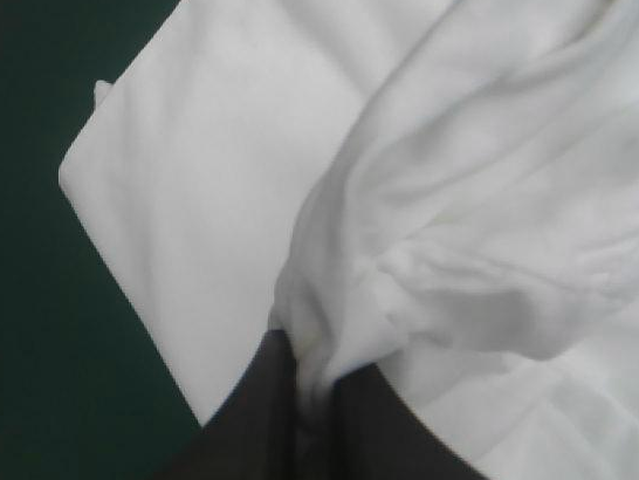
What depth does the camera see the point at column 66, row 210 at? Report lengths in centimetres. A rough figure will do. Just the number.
31

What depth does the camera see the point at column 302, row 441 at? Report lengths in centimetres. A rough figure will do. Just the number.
11

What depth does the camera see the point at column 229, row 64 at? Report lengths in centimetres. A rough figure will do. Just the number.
26

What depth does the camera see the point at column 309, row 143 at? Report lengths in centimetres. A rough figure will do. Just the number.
24

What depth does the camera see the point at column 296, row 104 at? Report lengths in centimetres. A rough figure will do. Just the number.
24

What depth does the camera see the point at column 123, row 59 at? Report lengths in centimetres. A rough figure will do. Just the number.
29

